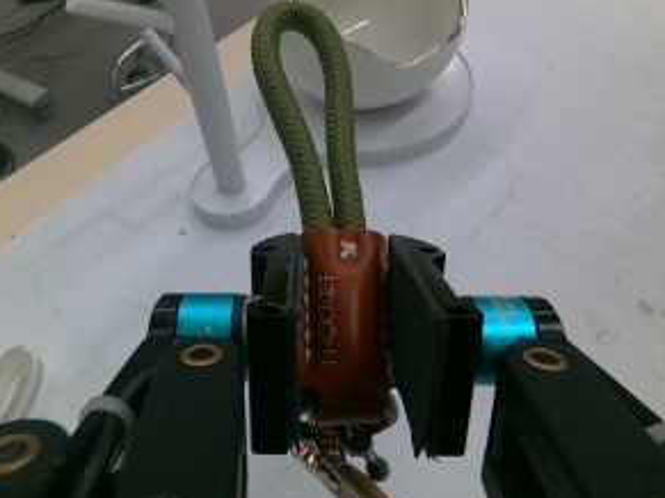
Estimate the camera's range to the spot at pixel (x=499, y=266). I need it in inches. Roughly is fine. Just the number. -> 12
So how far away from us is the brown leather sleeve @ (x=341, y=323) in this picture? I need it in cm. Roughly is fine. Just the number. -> 10
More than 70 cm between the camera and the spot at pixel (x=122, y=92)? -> Yes
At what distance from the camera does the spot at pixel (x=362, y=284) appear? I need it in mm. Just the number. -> 101
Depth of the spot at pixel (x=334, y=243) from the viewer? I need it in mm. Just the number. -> 104
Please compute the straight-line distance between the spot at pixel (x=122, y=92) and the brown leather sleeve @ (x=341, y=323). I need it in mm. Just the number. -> 1329
